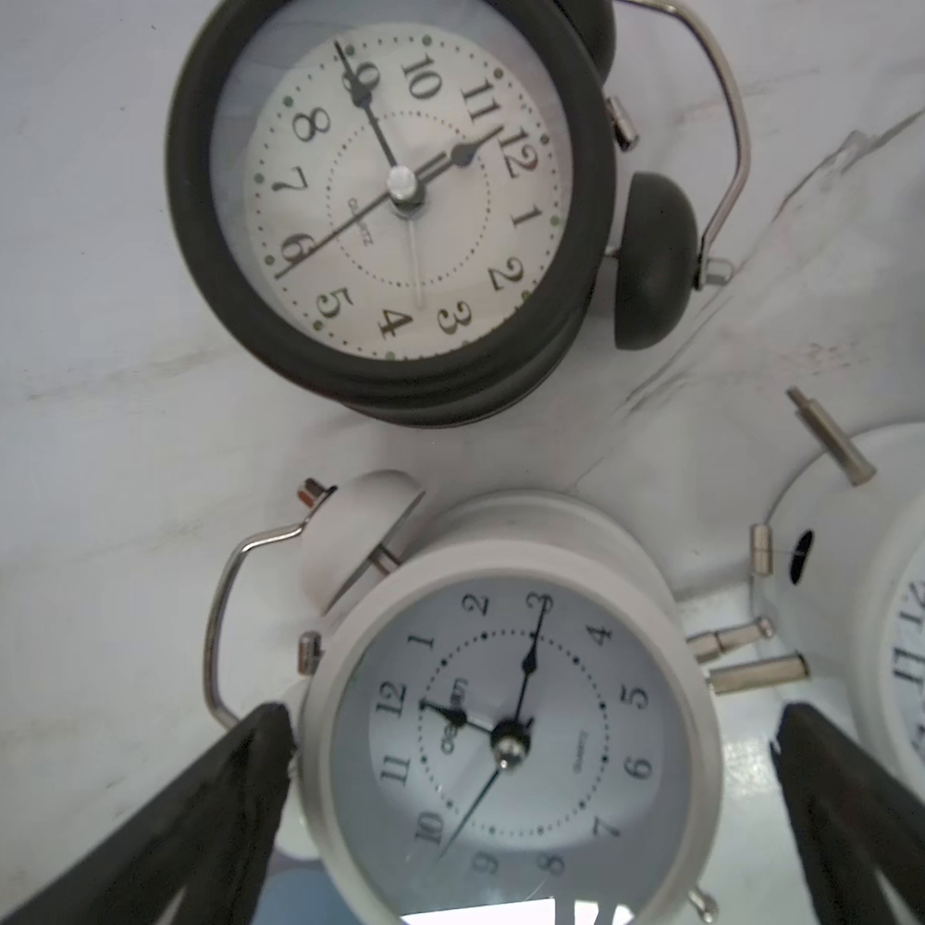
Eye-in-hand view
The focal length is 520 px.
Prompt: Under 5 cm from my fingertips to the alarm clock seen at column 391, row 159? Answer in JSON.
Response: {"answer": false}

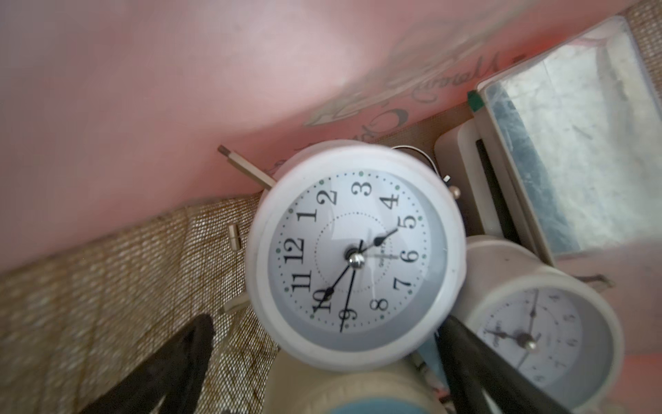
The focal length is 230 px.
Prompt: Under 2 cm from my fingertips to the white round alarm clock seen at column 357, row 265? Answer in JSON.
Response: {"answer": false}

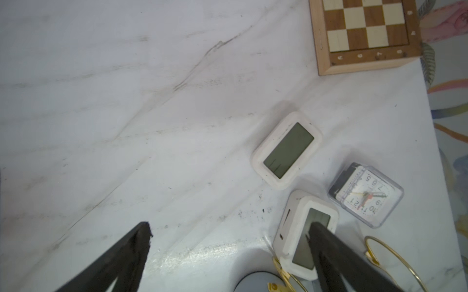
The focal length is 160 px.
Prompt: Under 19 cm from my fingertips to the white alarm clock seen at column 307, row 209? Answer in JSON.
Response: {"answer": true}

